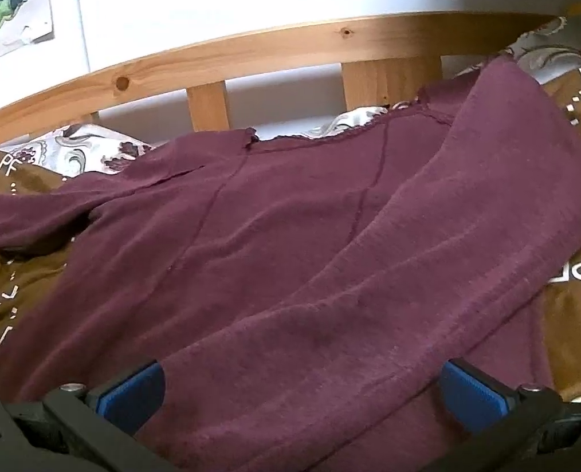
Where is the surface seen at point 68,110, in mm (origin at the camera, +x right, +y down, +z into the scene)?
(-309, -177, 524)

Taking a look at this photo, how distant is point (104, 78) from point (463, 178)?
1.533ft

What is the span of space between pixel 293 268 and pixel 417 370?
108mm

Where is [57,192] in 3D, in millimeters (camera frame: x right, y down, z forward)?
(-234, -46, 385)

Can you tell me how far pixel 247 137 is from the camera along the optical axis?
0.480m

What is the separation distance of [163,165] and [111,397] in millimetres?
382

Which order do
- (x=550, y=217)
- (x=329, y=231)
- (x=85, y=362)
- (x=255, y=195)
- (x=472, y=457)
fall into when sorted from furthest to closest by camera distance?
(x=255, y=195), (x=329, y=231), (x=85, y=362), (x=550, y=217), (x=472, y=457)

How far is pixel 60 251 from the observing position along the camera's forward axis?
14.54 inches

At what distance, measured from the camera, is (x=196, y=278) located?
10.60 inches

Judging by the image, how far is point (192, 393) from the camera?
0.634 ft

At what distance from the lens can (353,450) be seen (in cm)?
15.3

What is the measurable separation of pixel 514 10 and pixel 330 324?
0.520 meters

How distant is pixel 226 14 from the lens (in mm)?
517

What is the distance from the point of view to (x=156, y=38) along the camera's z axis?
537mm

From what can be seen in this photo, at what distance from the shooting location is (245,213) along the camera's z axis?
0.312 meters

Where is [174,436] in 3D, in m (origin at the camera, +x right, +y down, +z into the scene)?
(-0.054, 0.091, 0.176)

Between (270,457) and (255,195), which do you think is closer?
(270,457)

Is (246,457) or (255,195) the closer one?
(246,457)

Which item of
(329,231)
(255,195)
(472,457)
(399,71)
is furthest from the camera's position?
(399,71)

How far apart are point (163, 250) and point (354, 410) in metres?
0.190

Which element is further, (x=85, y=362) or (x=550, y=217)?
(x=85, y=362)

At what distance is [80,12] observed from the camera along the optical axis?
1.727 feet

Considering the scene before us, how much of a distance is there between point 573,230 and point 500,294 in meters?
0.054
